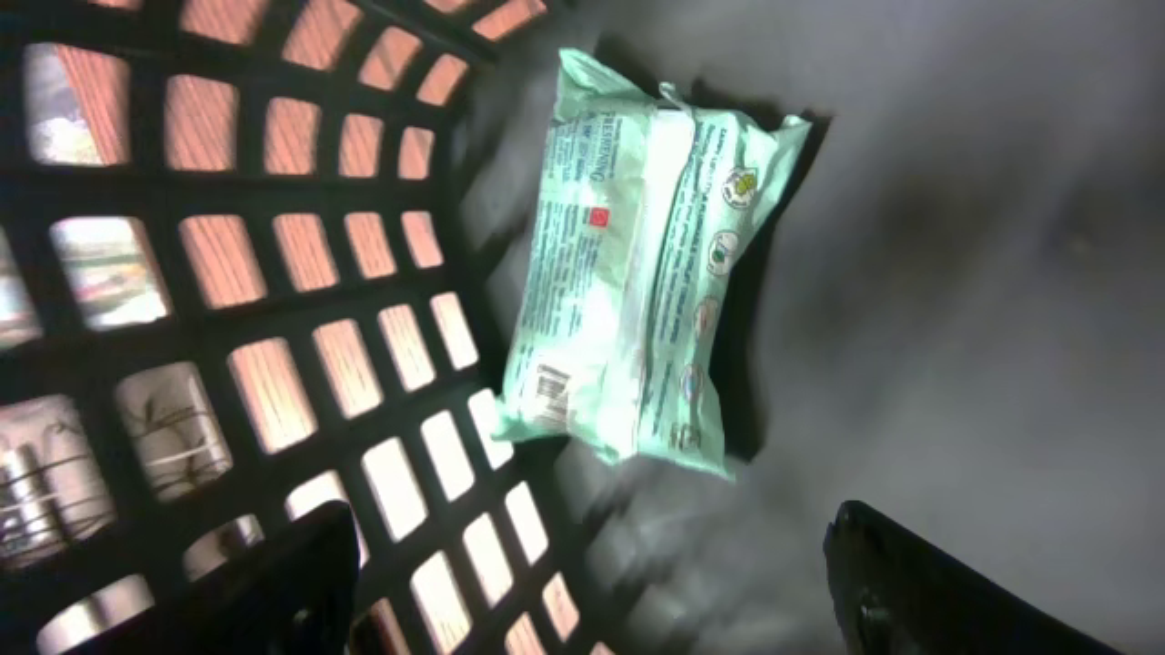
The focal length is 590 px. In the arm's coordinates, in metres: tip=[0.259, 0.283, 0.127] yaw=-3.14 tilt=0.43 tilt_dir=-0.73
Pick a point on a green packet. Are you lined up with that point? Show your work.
Green packet: pixel (665, 171)
Where the gripper would land: (674, 401)
Error right in the image ~ -0.005 m
Error up in the image ~ 0.064 m
Image right, in the arm's axes = (cos(yaw), sin(yaw)) = (cos(-3.14), sin(-3.14)) = (-1.000, -0.002)
Image up, in the arm's axes = (-sin(yaw), cos(yaw)) = (0.002, -1.000)
Move = error right * image right + error up * image up = -0.005 * (-1.000, -0.002) + 0.064 * (0.002, -1.000) = (0.005, -0.064) m
Target = tip + move = (0.259, 0.283) + (0.005, -0.064) = (0.264, 0.219) m
Distance to move = sqrt(0.005**2 + (-0.064)**2) = 0.064 m
Lined up (within 0.02 m)? 0.064 >= 0.02, so no
